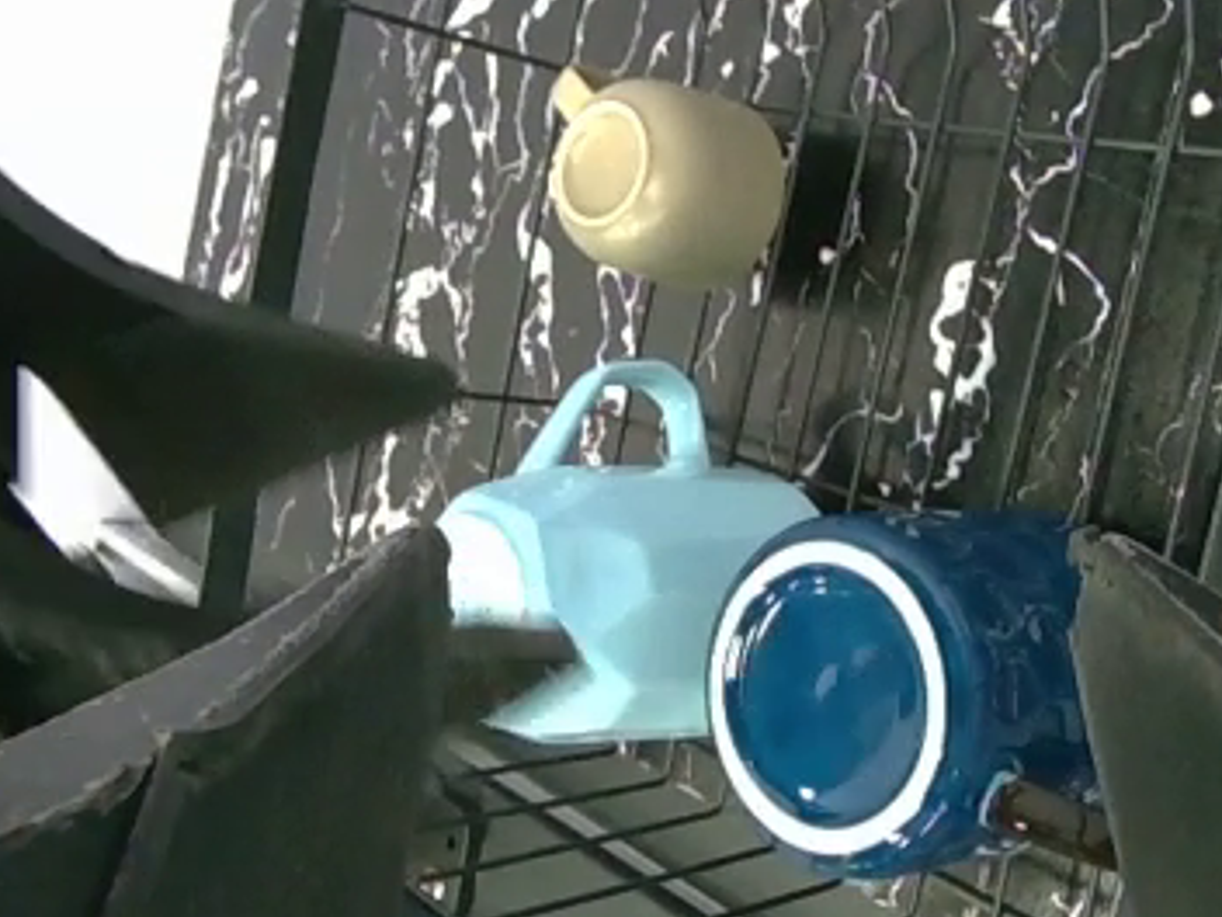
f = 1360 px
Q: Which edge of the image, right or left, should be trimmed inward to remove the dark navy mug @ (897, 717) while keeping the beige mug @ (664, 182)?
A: right
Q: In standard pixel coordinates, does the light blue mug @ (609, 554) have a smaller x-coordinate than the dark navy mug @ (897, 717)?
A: yes
